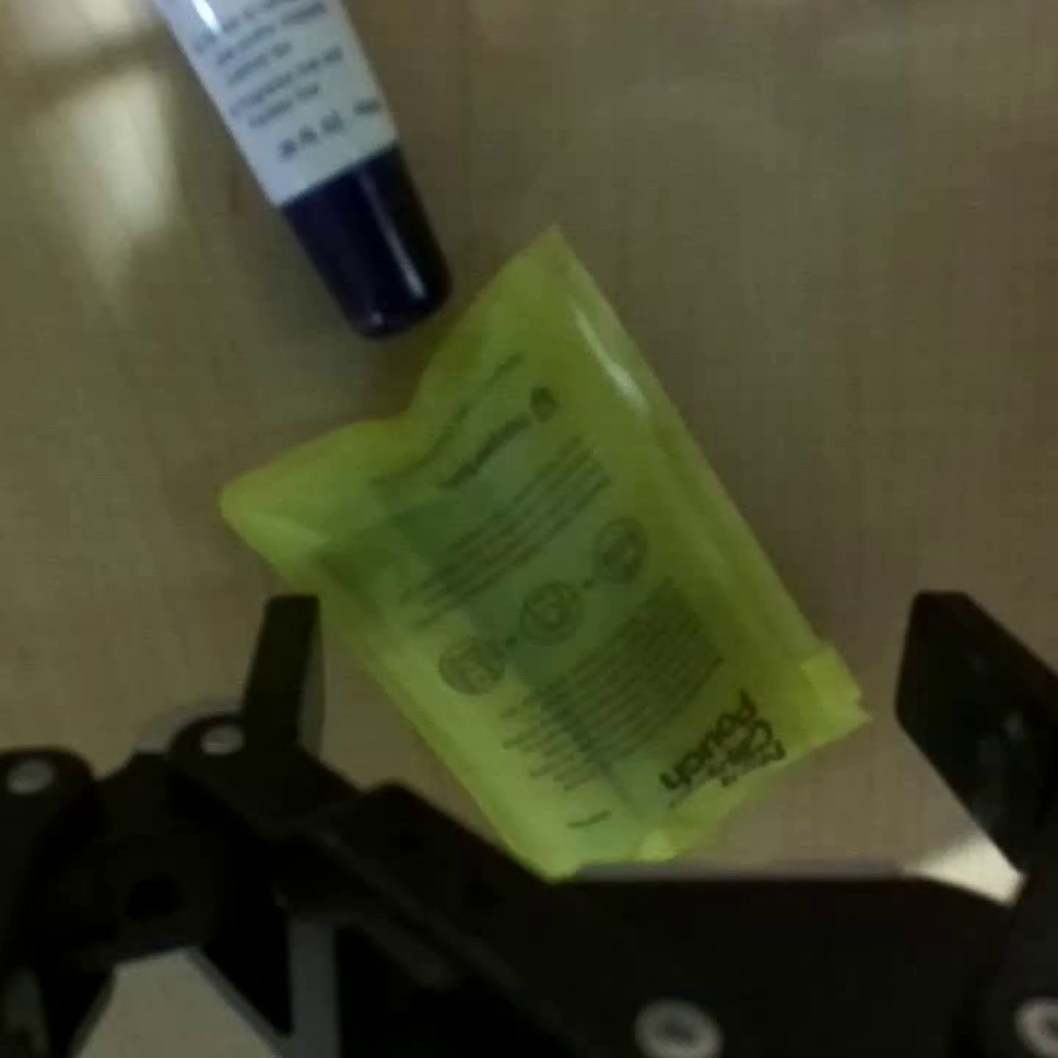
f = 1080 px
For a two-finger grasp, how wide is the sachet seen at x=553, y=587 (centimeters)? 8.2
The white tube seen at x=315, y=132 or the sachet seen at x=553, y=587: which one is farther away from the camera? sachet
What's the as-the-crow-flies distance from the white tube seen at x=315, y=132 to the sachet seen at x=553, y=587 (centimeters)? 7.1
